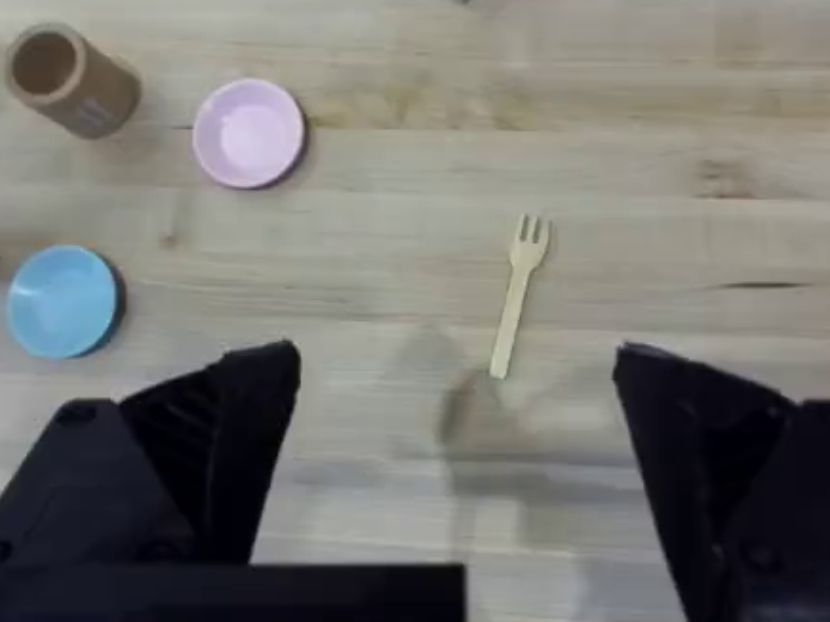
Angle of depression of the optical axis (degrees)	79 degrees
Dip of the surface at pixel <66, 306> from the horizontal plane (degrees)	1 degree
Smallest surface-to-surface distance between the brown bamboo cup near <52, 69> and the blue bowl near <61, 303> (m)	0.08m
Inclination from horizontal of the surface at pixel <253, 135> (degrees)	3 degrees
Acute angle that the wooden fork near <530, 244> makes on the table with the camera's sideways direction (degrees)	78 degrees
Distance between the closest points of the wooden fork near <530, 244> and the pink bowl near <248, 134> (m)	0.16m
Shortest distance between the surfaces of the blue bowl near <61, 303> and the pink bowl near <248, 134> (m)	0.09m
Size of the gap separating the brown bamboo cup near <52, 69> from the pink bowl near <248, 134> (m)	0.05m
